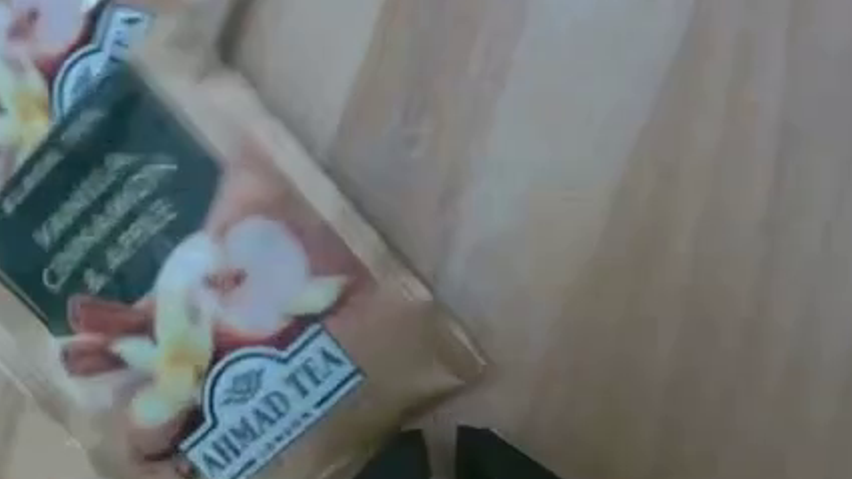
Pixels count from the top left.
The white brand label at [273, 387] is approximately 1.8 cm in width.
